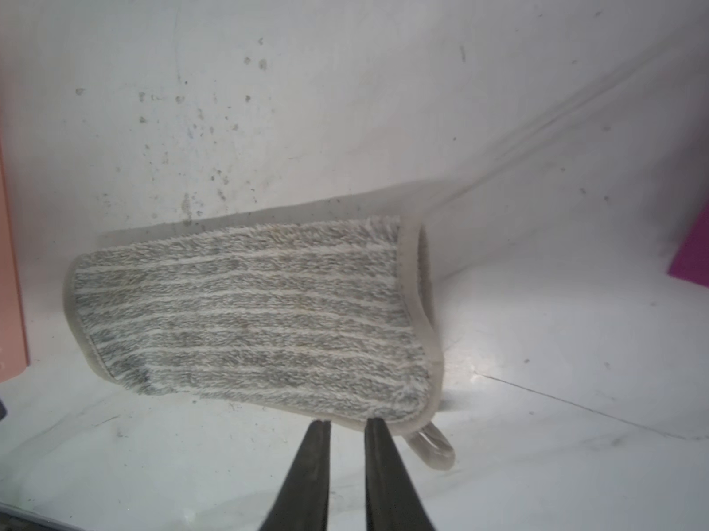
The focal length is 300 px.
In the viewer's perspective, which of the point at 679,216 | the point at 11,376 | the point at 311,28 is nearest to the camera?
the point at 679,216

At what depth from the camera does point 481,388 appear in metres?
0.158

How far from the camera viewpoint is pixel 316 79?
0.155m

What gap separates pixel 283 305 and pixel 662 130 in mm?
188

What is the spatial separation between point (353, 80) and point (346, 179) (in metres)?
0.045

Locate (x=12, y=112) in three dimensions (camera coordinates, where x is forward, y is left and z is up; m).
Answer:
(0.221, 0.261, 0.109)

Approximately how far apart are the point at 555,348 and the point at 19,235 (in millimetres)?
391

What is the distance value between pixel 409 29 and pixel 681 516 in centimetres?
24.7

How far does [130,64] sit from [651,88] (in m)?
0.273

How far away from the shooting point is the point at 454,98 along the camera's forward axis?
5.50 inches

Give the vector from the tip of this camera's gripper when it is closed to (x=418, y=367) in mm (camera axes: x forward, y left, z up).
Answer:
(66, -36, 0)

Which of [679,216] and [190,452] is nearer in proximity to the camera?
[679,216]

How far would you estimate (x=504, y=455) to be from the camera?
0.524 ft

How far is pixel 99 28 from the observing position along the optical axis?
188mm

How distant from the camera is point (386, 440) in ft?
0.270

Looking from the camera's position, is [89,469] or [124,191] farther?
[89,469]

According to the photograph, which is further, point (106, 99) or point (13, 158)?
point (13, 158)

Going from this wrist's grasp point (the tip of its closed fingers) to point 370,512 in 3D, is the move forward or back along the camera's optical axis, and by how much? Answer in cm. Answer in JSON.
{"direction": "back", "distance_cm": 2.3}

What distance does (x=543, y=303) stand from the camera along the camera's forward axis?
143mm

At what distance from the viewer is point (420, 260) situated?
15.4cm

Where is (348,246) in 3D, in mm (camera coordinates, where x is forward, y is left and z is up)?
(160, 4, 10)

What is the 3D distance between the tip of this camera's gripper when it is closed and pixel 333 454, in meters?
0.109

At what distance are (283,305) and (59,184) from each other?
0.201 metres

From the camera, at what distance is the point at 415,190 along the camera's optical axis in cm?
15.0

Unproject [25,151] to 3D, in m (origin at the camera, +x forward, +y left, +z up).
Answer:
(0.223, 0.254, 0.082)

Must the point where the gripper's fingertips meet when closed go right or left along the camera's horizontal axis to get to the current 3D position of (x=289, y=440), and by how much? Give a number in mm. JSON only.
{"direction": "left", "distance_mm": 41}

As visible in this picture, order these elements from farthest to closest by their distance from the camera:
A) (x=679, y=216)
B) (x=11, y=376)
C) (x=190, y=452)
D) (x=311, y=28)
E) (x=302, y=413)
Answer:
(x=11, y=376) > (x=190, y=452) > (x=302, y=413) > (x=311, y=28) > (x=679, y=216)
